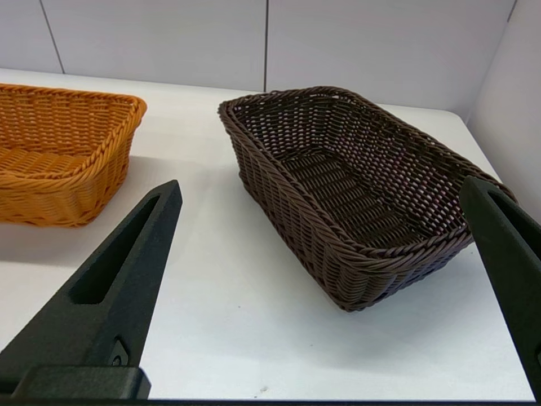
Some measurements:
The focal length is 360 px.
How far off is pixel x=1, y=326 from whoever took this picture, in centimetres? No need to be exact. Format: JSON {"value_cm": 31}
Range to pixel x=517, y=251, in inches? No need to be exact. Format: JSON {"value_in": 3}
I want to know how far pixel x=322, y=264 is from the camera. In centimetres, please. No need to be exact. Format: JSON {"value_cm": 31}
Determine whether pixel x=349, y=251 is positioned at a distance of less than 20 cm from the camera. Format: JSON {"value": false}
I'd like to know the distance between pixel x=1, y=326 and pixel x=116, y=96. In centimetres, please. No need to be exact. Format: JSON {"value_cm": 28}
